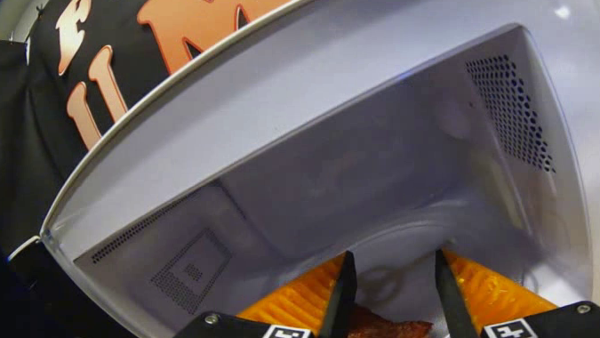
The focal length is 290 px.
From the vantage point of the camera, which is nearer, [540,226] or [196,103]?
[196,103]

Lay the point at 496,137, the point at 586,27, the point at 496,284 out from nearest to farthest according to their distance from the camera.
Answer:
the point at 586,27 → the point at 496,284 → the point at 496,137

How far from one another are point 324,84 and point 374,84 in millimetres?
12

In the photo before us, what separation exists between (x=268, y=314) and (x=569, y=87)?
139 mm

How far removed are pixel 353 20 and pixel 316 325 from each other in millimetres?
112

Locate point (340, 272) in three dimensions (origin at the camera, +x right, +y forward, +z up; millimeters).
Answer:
(17, 136, -60)

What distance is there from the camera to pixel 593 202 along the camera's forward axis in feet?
0.195

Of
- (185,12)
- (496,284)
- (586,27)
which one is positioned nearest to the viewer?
(586,27)

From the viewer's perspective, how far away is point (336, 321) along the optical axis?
98mm

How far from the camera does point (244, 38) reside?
0.064m

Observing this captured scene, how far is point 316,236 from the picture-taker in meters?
0.305

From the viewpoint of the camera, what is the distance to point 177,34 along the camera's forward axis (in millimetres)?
470

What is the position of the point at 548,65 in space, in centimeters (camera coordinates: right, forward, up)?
(6.7, 5.0, 3.1)

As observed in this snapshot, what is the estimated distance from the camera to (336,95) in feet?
0.216

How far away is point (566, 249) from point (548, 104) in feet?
0.305

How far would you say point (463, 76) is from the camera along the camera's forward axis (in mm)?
114

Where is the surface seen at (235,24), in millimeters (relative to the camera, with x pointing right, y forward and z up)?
(-137, 445, 280)

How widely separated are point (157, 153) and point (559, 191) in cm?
14.4

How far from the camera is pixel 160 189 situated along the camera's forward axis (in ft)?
0.281

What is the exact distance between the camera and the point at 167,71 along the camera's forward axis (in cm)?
49.7

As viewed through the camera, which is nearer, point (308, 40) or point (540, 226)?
point (308, 40)

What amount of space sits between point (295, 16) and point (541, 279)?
0.200m

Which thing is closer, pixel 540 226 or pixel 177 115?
pixel 177 115
